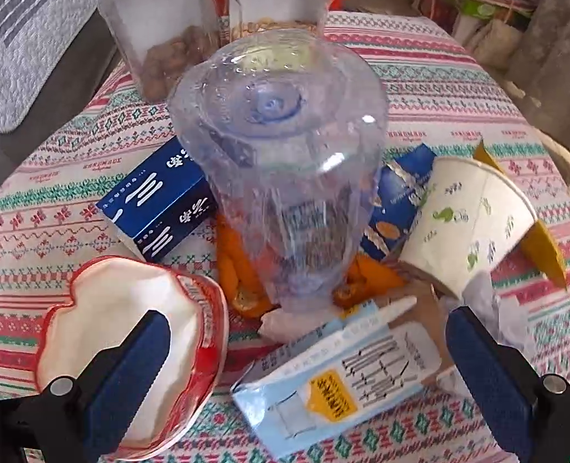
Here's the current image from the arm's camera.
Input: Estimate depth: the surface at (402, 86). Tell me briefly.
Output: It's roughly 13.4in from the lens.
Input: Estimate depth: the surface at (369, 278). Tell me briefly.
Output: It's roughly 8.8in from the lens.
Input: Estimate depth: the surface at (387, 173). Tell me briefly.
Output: It's roughly 10.3in from the lens.
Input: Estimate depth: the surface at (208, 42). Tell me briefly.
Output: It's roughly 11.4in from the lens.
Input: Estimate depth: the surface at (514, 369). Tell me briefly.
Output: It's roughly 2.7in from the lens.
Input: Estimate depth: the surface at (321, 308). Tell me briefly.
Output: It's roughly 8.0in from the lens.
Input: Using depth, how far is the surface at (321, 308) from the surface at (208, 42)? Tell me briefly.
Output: About 10.3in apart.
